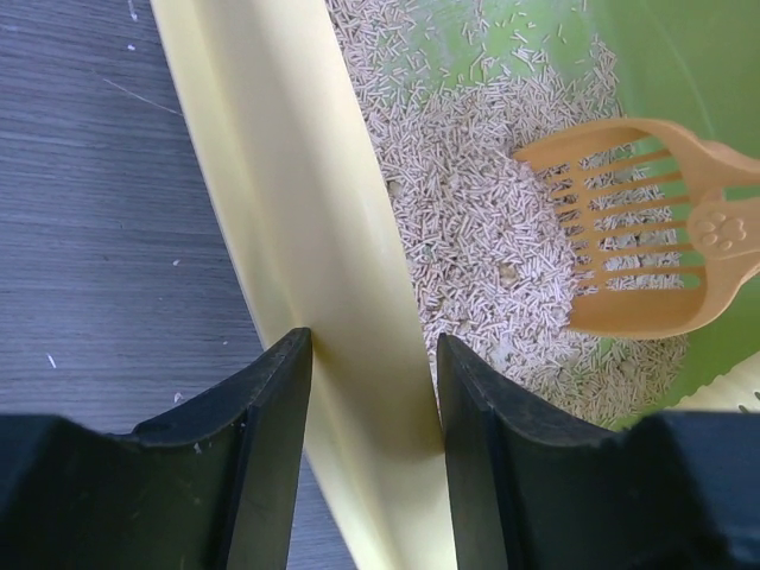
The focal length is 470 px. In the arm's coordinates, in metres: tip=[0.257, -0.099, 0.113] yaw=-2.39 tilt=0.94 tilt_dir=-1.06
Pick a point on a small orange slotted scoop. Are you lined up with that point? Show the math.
Small orange slotted scoop: at (721, 228)
Where the gripper would land if lowered vertically: (373, 339)
Offset right in the picture: about 0.115 m
Offset up in the picture: about 0.038 m
Picture right, in the arm's axes = (cos(yaw), sin(yaw)) = (cos(-2.39), sin(-2.39)) = (-0.731, -0.683)
Picture up, in the arm's axes = (-sin(yaw), cos(yaw)) = (0.683, -0.731)
Move = offset right * picture right + offset up * picture up = 0.115 * (-0.731, -0.683) + 0.038 * (0.683, -0.731) = (-0.058, -0.106) m
Goal = tip + move = (0.257, -0.099) + (-0.058, -0.106) = (0.199, -0.205) m
Length of the move = sqrt((-0.058)^2 + (-0.106)^2) = 0.121 m
Lined up (within 0.02 m)? 0.121 >= 0.02, so no
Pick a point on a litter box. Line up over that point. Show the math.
Litter box: at (293, 181)
Where the gripper would land if lowered vertically: (373, 339)
Offset right in the picture: about -0.031 m
Offset up in the picture: about 0.040 m
Picture right, in the arm's axes = (cos(yaw), sin(yaw)) = (cos(-2.39), sin(-2.39)) = (-0.731, -0.683)
Picture up, in the arm's axes = (-sin(yaw), cos(yaw)) = (0.683, -0.731)
Move = offset right * picture right + offset up * picture up = -0.031 * (-0.731, -0.683) + 0.040 * (0.683, -0.731) = (0.050, -0.008) m
Goal = tip + move = (0.257, -0.099) + (0.050, -0.008) = (0.307, -0.107) m
Length of the move = sqrt(0.050^2 + (-0.008)^2) = 0.051 m
Already lined up (within 0.02 m)? 0.051 >= 0.02, so no
